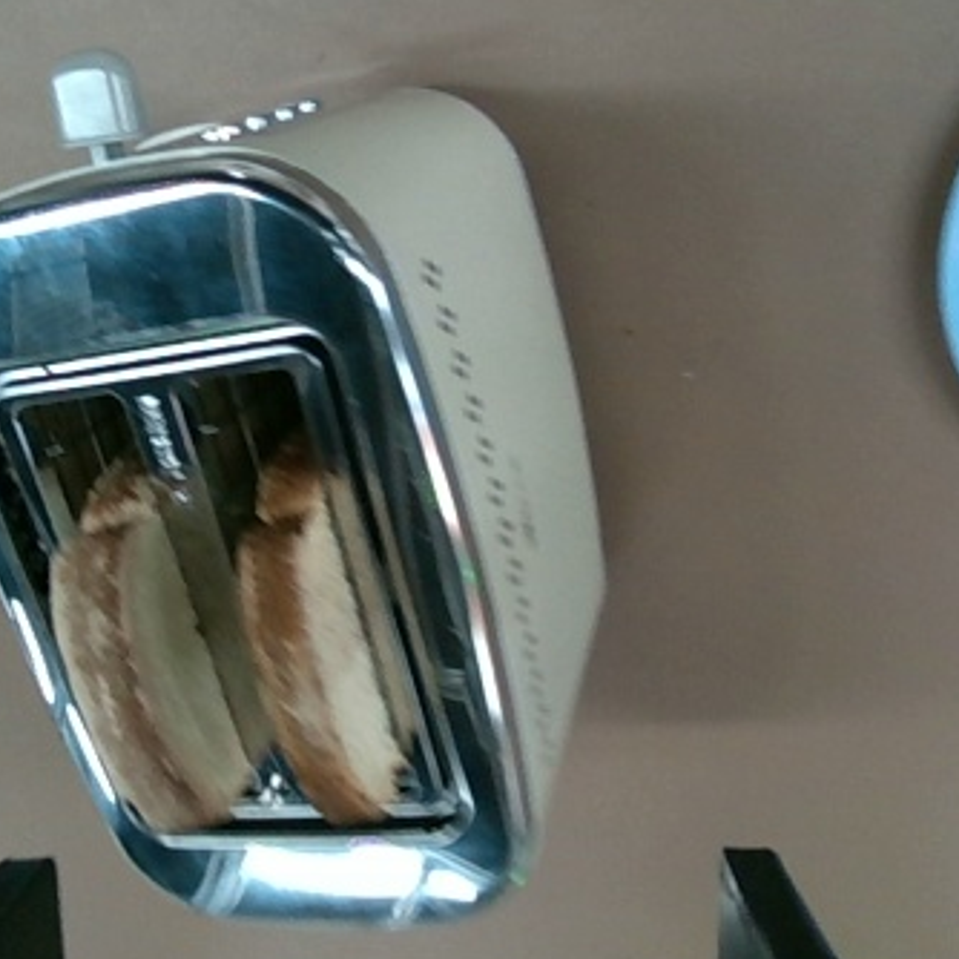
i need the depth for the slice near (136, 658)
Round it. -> The slice near (136, 658) sits 11in from the camera.
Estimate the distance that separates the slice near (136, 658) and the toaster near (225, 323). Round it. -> From the slice near (136, 658) to the toaster near (225, 323) it is 4in.
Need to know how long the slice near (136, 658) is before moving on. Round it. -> The maximum extent of the slice near (136, 658) is roughly 4in.
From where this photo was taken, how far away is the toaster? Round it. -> The toaster has a depth from the camera of 11in.
